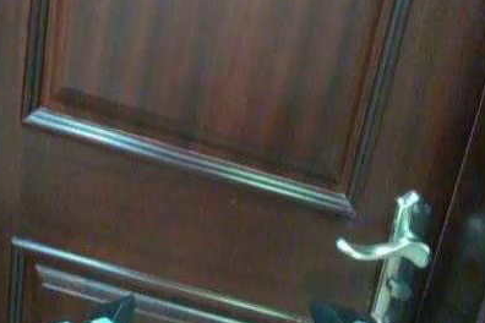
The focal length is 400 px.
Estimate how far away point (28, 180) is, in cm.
54.2
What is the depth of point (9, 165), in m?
0.539
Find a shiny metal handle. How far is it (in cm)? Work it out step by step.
Location: (407, 247)
Edges: (337, 243), (430, 254)
Size in pixels = sqrt((430 - 337)^2 + (254 - 243)^2) = 94 px
Actual size: about 11.7 cm
Depth = focal length * actual size / size in pixels = 400 * 11.7 / 94 = 49.8 cm
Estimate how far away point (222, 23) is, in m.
0.500
